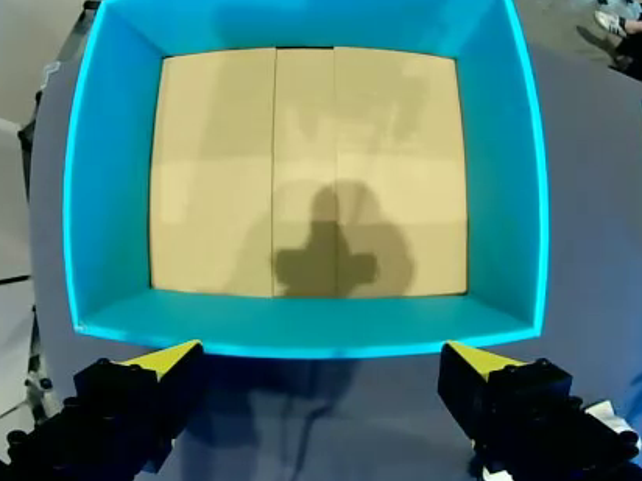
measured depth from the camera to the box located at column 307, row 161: 13.2 in
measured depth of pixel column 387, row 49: 12.7 in
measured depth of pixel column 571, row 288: 13.7 in
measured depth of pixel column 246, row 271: 13.4 in
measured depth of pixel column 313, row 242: 13.4 in
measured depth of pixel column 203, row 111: 13.0 in
